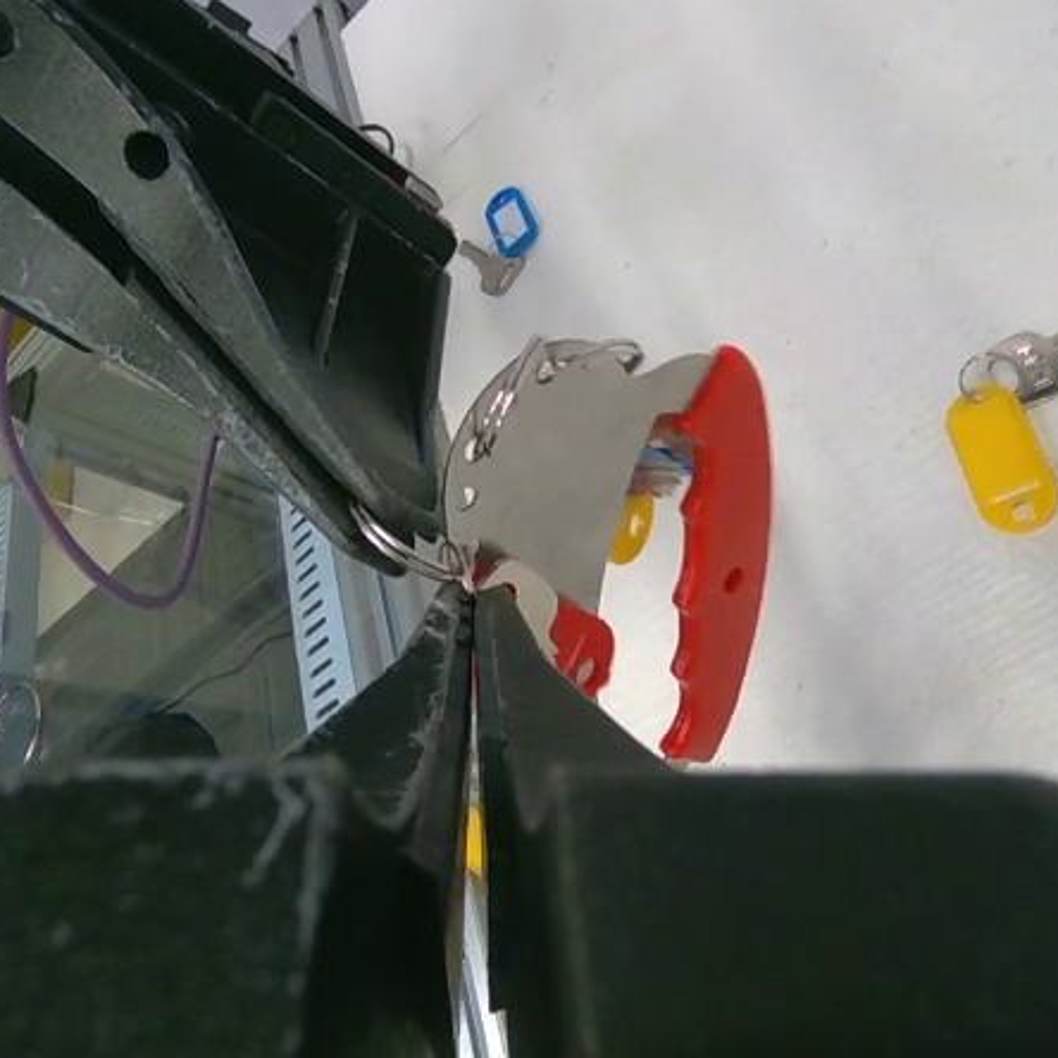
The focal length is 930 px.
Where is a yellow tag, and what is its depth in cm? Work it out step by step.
Location: (1002, 461)
Opposite edges: (975, 399), (1033, 530)
Size in the image = √((1033 - 975)² + (530 - 399)²) = 143 px
True size ≈ 4.3 cm
Distance = focal length × true size / size in the image = 930 × 4.3 / 143 = 28.0 cm
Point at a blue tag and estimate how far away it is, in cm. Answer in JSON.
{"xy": [511, 218], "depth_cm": 46.5}
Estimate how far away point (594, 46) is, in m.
0.471
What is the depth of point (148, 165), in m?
0.158
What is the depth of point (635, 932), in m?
0.031
